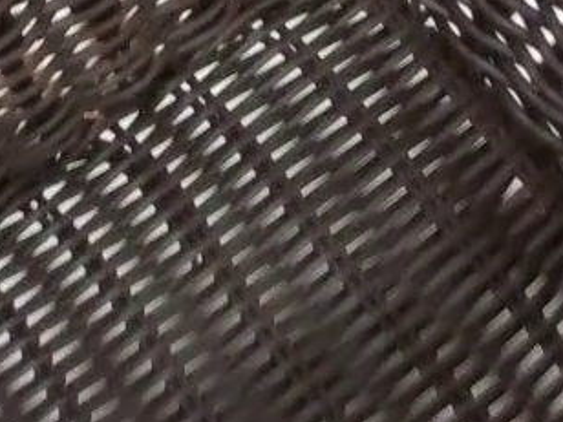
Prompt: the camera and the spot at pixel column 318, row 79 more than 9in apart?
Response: Yes.

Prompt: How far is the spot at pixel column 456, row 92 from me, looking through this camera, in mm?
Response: Roughly 324mm from the viewpoint.

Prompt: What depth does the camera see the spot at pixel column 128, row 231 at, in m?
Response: Roughly 0.309m from the viewpoint.

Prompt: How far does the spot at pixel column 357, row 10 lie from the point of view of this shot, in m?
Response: I'd say 0.329m.

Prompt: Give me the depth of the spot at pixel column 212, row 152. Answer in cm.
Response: Depth: 31.7cm.

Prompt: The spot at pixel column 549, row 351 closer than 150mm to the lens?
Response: No.

